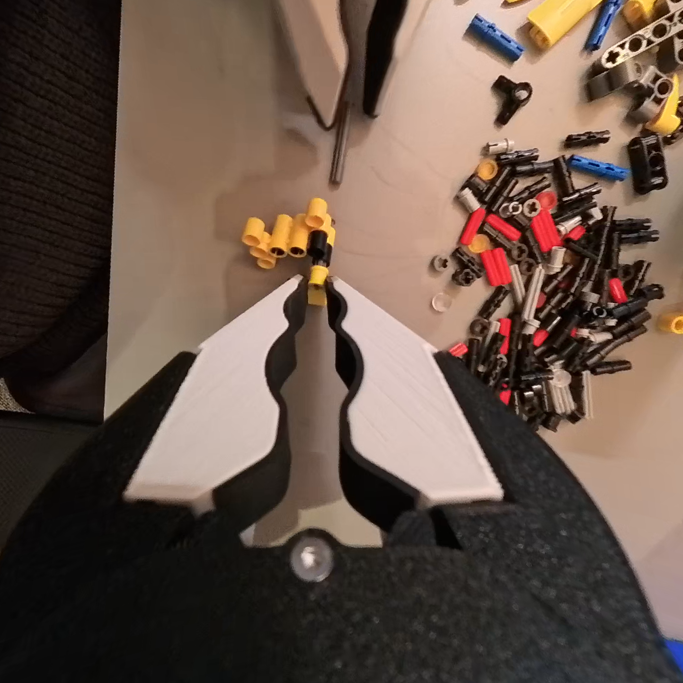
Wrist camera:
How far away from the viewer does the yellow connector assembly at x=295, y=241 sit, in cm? 14.2 cm
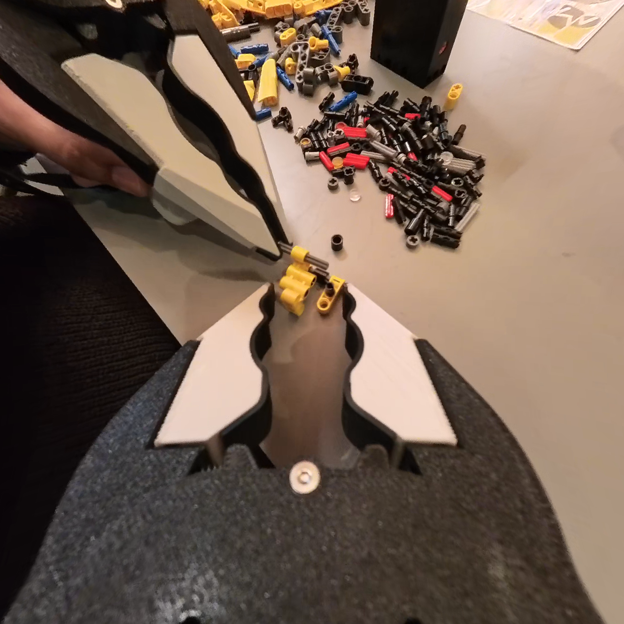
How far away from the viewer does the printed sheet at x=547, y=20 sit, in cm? 20.7 cm
